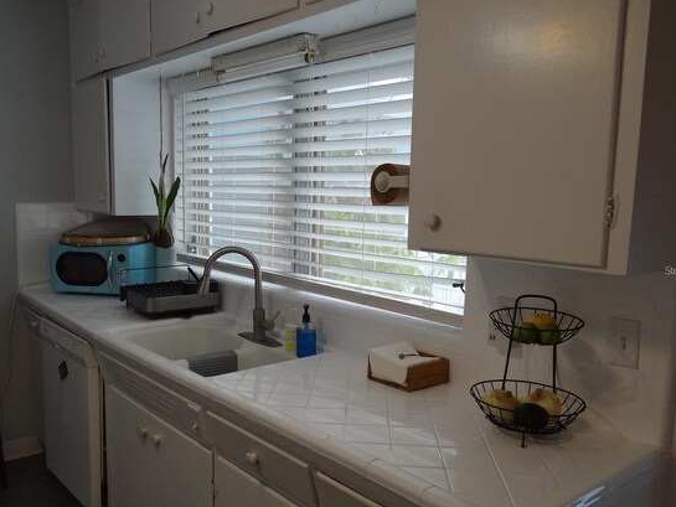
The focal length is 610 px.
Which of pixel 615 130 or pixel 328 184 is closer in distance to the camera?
pixel 615 130

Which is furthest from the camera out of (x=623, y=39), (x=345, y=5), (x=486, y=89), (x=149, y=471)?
(x=149, y=471)

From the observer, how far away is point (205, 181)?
3.08 m

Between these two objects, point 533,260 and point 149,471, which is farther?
point 149,471

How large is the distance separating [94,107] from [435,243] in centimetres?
231

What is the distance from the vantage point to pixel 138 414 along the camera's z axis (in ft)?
6.94

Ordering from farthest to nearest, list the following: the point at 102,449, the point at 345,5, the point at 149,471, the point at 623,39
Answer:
1. the point at 102,449
2. the point at 149,471
3. the point at 345,5
4. the point at 623,39

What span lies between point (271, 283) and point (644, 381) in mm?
1543

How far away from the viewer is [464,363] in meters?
1.75

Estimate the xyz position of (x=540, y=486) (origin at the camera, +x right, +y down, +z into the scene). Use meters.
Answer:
(0.38, 0.44, 1.14)

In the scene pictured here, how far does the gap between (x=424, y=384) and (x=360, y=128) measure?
932 millimetres

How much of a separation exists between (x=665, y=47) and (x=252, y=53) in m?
1.53

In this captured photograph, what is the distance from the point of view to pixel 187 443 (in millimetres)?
1837

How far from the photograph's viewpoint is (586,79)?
1.16 meters

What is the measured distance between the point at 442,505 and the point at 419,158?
78cm

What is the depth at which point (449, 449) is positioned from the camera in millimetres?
1306

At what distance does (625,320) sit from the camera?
1405mm

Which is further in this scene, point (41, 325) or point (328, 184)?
point (41, 325)

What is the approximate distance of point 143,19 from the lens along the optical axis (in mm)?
2597

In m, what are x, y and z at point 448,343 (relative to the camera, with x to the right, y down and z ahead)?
(0.32, 0.27, 1.79)

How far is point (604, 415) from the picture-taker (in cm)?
145

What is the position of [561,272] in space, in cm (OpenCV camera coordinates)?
(55, 5, 152)

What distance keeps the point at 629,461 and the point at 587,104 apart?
0.73 m
